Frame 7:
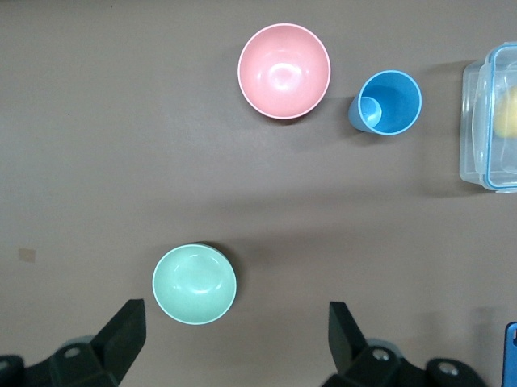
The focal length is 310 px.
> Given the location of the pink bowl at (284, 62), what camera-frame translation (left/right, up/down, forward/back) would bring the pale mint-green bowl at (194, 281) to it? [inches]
6.0 right / 14.1 up / 2.3 back
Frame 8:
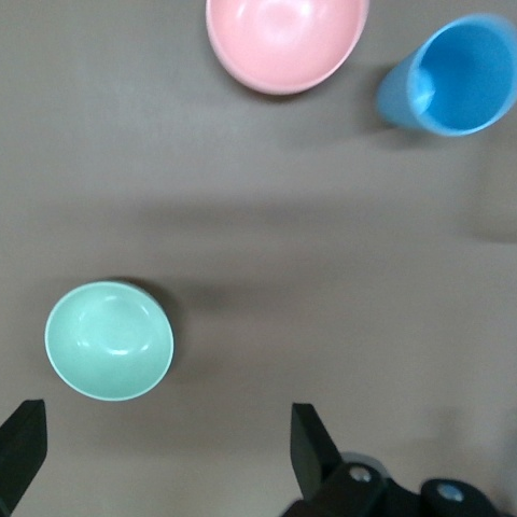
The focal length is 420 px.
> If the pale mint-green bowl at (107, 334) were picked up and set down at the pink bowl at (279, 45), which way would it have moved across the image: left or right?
right
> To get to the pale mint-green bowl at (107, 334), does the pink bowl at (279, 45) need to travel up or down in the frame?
down
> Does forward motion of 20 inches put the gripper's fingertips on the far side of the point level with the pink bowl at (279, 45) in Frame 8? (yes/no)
Yes.
